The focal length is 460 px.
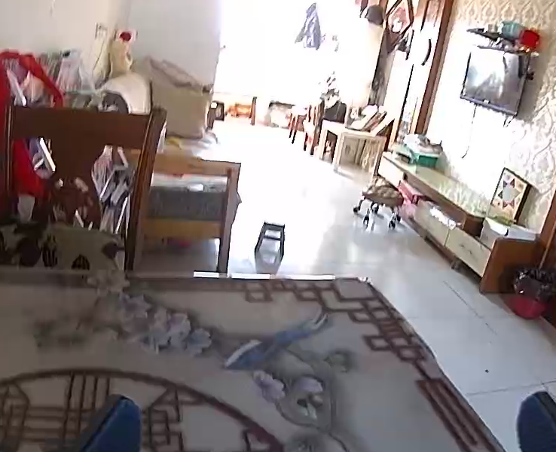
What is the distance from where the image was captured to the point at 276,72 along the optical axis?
536.5 centimetres

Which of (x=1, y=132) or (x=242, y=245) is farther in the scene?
(x=242, y=245)

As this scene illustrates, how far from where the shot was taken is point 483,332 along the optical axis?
2178mm

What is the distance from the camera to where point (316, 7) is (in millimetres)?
5100

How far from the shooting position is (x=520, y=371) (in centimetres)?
186.7

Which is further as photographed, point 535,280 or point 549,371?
point 535,280

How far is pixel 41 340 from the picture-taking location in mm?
520

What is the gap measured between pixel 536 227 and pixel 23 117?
111.39 inches

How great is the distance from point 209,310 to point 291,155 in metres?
4.565

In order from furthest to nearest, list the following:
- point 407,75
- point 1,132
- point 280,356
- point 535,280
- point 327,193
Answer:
point 407,75
point 327,193
point 535,280
point 1,132
point 280,356

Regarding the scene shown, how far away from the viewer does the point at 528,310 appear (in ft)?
7.718

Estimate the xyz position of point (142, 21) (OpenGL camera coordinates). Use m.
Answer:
(-1.053, 1.557, -3.190)

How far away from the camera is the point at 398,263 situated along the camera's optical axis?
287.6 centimetres

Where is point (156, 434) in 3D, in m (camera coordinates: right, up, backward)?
(-0.127, -0.204, -0.420)

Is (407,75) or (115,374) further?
(407,75)

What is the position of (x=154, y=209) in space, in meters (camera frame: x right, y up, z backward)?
(-0.611, 0.086, -2.235)

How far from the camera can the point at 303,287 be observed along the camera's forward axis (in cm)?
75.9

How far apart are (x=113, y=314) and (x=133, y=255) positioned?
1.519 ft

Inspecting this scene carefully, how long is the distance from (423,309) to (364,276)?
41.8 cm

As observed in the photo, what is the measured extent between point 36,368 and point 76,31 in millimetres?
1856

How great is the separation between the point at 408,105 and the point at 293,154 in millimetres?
1457

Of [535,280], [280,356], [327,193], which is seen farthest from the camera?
[327,193]

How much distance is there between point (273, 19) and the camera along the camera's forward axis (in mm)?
5110
